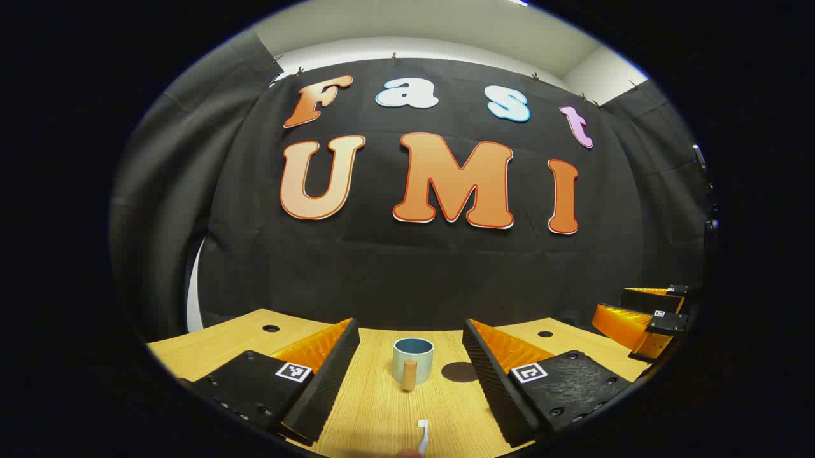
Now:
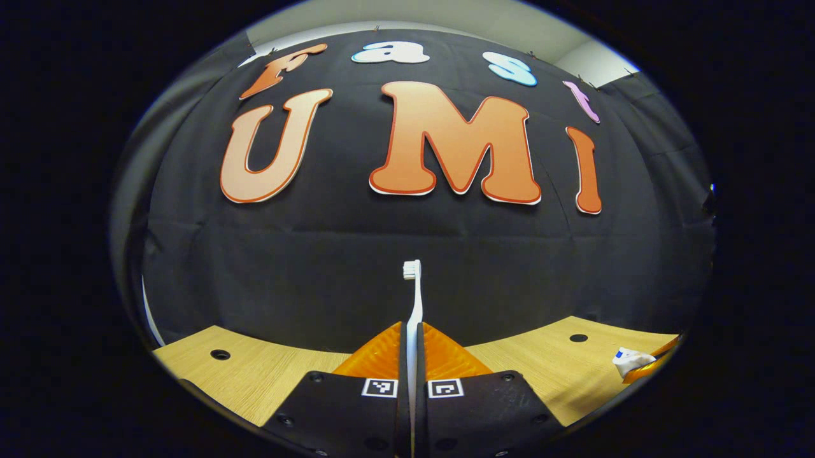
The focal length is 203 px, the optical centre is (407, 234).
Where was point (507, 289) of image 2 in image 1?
[486, 288]
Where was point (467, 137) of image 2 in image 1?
[459, 181]
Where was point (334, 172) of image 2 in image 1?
[370, 205]
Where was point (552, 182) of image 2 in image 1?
[525, 210]
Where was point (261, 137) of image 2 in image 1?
[312, 170]
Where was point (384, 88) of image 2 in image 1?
[402, 139]
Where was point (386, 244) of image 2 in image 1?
[404, 253]
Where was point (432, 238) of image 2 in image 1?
[433, 250]
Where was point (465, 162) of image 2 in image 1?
[456, 199]
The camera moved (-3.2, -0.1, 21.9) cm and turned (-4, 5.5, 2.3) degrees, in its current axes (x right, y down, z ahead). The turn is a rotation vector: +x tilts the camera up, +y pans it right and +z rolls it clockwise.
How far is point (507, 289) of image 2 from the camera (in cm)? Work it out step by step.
Same point in image 1: (486, 288)
Lens distortion: too large to triangulate
Depth: about 41.5 cm
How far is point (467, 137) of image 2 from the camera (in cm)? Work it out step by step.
Same point in image 1: (459, 181)
Lens distortion: too large to triangulate
Depth: about 37.2 cm
